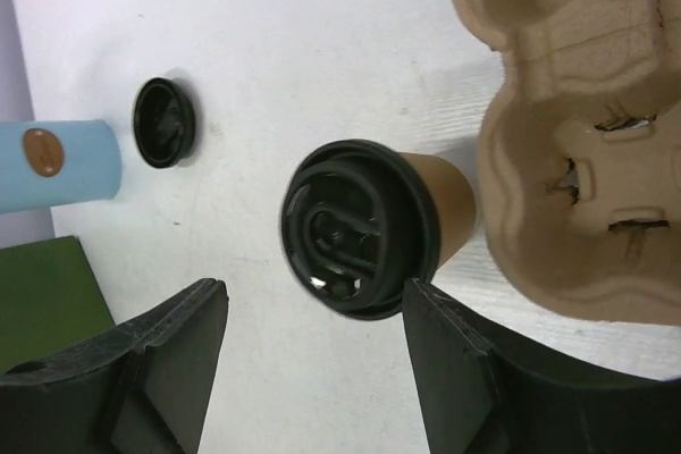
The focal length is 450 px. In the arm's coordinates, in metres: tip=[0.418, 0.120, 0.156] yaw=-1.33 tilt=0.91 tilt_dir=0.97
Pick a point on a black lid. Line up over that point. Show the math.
Black lid: pixel (359, 219)
Where the gripper would land: (391, 231)
Offset right in the image ≈ -0.017 m
Offset up in the image ≈ 0.002 m
Image right, in the arm's axes = (cos(yaw), sin(yaw)) = (cos(-1.33), sin(-1.33)) = (0.238, -0.971)
Image up, in the arm's axes = (-sin(yaw), cos(yaw)) = (0.971, 0.238)
Move = offset right × image right + offset up × image up = -0.017 × (0.238, -0.971) + 0.002 × (0.971, 0.238) = (-0.002, 0.017) m
Goal = tip + move = (0.418, 0.120) + (-0.002, 0.017) = (0.416, 0.137) m
Distance to move = √((-0.002)² + 0.017²) = 0.017 m
Already lined up (within 0.02 m)? 0.017 < 0.02, so yes
